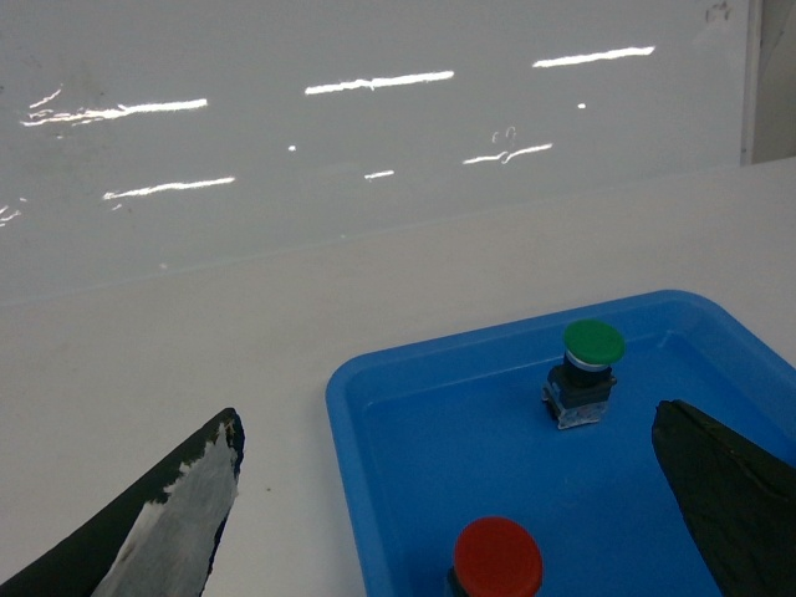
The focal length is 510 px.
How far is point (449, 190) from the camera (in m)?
0.579
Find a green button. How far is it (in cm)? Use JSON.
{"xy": [593, 342], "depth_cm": 31.1}
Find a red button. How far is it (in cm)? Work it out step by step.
Pixel: (498, 557)
Endpoints: (454, 556), (541, 556)
Apparent size = 541 - 454 = 87 px
Real size ≈ 3.7 cm
Distance = focal length * real size / apparent size = 510 * 3.7 / 87 = 21.7 cm
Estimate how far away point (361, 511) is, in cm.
27.6
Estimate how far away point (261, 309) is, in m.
0.462
